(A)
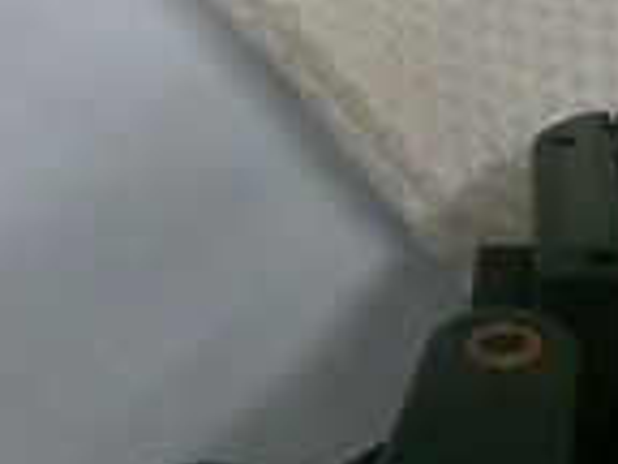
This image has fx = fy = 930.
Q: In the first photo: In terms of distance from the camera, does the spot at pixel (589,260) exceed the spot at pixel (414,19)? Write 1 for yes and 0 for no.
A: 0
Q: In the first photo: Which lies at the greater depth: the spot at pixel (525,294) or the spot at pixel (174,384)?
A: spot at pixel (174,384)
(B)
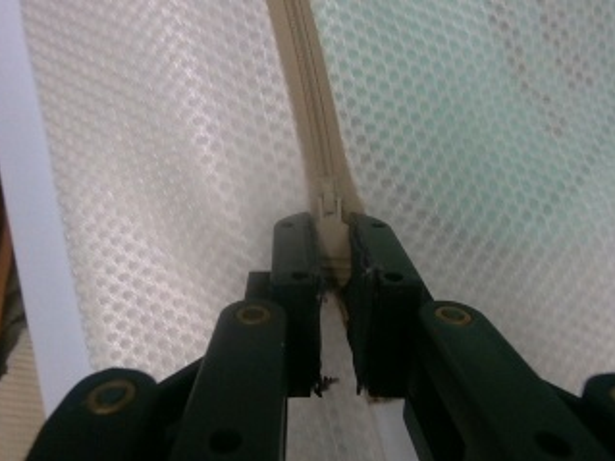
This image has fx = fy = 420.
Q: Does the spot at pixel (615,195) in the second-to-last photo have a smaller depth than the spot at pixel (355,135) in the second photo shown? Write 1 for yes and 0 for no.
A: 1
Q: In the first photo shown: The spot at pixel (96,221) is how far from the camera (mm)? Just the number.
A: 118
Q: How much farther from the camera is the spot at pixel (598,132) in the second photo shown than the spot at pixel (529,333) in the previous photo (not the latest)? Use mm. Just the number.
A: 71
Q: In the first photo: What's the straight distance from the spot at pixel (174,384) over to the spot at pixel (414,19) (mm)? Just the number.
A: 49
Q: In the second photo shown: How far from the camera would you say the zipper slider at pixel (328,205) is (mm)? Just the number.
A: 104
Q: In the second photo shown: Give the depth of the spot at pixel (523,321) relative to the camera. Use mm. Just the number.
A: 133
